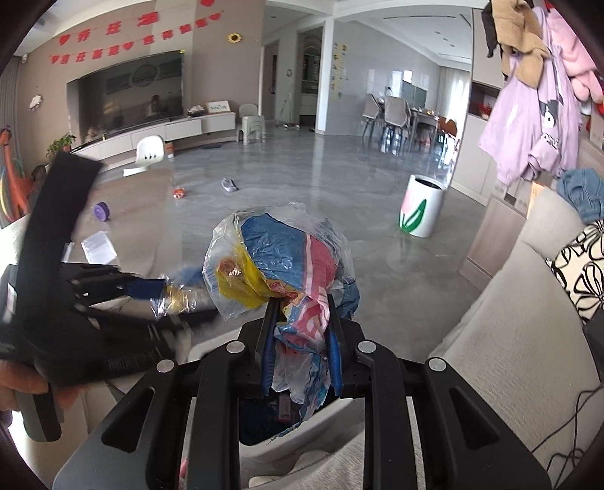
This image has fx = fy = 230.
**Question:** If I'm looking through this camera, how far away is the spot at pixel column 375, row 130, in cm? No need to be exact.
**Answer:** 368 cm, roughly.

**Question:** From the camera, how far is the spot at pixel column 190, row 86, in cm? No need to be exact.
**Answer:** Around 218 cm.

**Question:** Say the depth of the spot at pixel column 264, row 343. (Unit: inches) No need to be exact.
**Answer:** Looks like 3 in.

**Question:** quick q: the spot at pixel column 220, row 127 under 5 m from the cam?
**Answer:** yes

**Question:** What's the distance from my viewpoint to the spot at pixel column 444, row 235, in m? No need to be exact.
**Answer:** 1.25 m, roughly.

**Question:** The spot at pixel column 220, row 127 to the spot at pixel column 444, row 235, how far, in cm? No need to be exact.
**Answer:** Close to 280 cm.

